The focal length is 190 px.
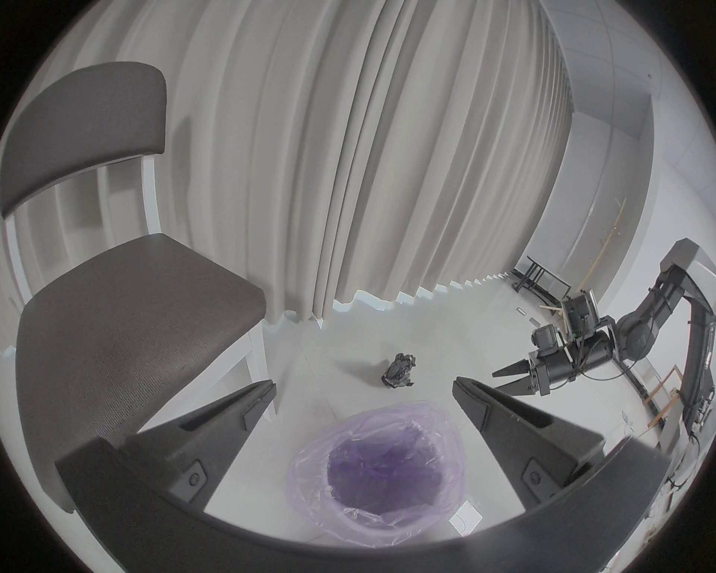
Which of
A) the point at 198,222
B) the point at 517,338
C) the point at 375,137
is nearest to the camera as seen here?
the point at 198,222

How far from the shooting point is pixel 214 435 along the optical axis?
0.152 feet

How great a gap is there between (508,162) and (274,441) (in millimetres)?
1806

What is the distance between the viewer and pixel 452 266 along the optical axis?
50.82 inches

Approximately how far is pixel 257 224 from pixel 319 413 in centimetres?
59.6

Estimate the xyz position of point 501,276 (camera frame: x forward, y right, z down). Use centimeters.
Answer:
(214.3, 186.0, -14.5)

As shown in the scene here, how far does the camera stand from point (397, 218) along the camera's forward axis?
0.804m

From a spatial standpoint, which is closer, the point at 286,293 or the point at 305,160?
the point at 305,160

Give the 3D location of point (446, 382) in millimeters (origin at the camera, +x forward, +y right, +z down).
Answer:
(702, 364, 392)

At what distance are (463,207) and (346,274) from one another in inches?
29.53

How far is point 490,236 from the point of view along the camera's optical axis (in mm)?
1310

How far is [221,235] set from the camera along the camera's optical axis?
1.506 feet

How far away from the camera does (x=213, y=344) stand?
163mm

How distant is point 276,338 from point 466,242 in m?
1.262

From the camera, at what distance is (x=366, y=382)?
0.641 meters

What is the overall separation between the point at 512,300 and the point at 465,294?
0.738 metres

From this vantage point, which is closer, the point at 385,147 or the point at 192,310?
the point at 192,310

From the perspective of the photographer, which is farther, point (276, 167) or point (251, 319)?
point (276, 167)

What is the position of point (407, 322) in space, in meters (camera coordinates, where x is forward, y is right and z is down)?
(0.973, 0.260, 0.179)

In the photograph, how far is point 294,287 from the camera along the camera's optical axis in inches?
27.88

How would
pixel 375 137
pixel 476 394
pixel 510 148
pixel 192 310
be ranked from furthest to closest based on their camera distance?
pixel 510 148
pixel 375 137
pixel 192 310
pixel 476 394

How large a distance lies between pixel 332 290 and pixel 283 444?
1.760 ft

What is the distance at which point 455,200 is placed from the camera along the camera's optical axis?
2.750 feet
